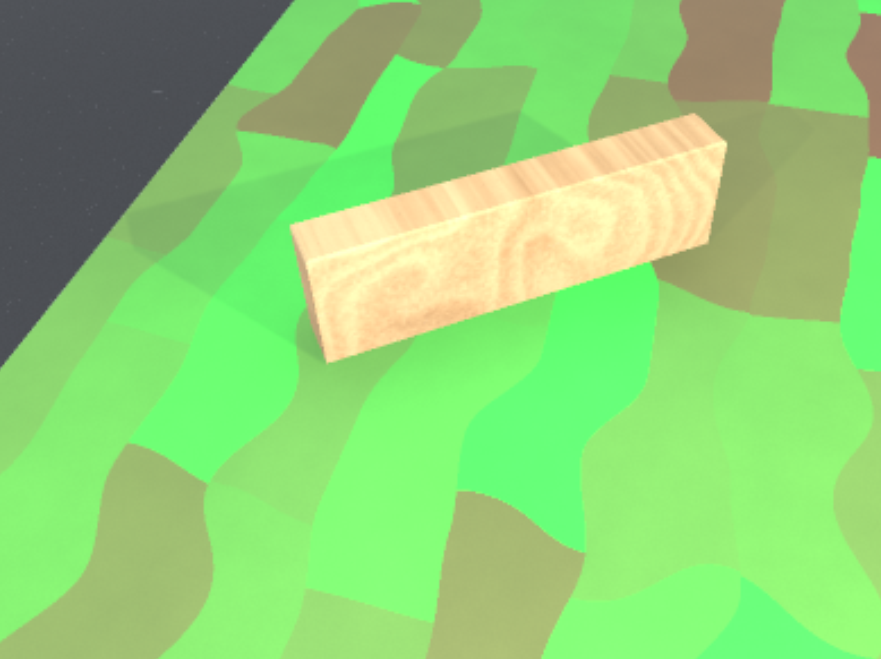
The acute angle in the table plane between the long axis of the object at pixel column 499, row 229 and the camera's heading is 72°.
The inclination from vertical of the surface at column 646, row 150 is 89°.
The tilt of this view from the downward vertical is 44°.
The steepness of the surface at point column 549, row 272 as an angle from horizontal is 90°.
